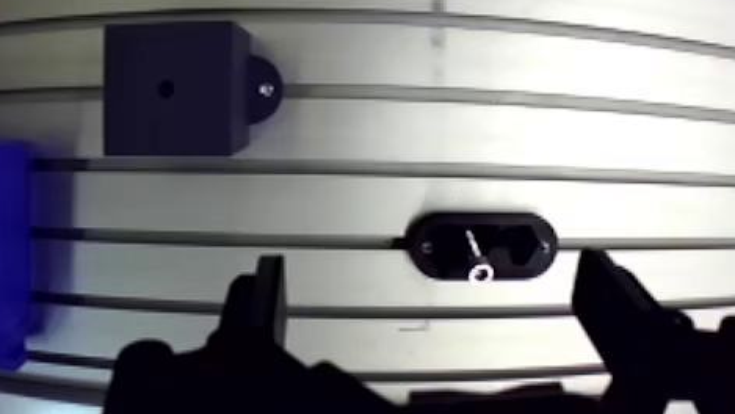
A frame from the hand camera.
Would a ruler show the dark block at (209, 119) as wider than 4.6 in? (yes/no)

no

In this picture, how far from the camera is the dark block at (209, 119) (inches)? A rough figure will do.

The camera is 13 in from the dark block at (209, 119).

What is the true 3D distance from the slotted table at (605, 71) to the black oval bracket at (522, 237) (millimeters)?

The distance is about 133 mm.

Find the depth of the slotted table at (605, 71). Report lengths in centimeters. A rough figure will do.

The slotted table at (605, 71) sits about 38 cm away.

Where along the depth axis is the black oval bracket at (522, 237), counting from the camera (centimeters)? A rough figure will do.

38 cm, roughly.

